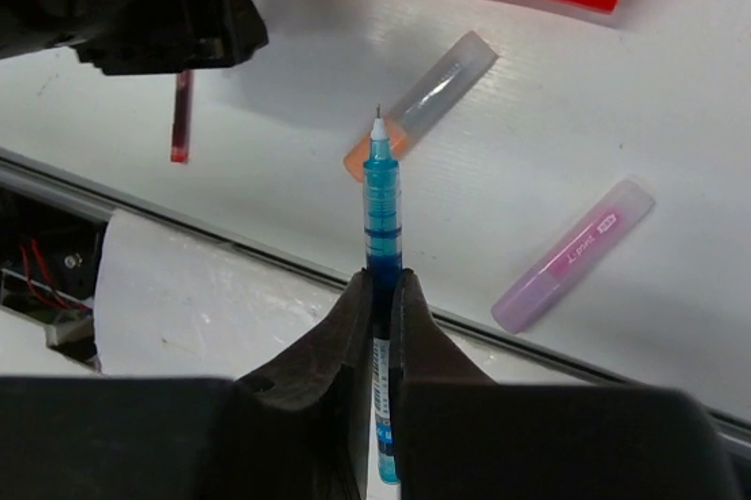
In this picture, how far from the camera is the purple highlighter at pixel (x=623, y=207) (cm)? Depth: 31.8 centimeters.
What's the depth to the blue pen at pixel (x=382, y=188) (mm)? About 132 millimeters from the camera.
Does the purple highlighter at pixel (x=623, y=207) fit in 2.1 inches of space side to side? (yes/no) Yes
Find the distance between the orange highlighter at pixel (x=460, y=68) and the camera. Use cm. It's about 33.2 centimeters away.
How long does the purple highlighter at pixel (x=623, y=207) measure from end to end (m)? Looks like 0.120 meters.
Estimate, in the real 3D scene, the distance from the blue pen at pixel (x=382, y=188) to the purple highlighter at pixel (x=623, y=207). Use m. Estimated: 0.230 meters.
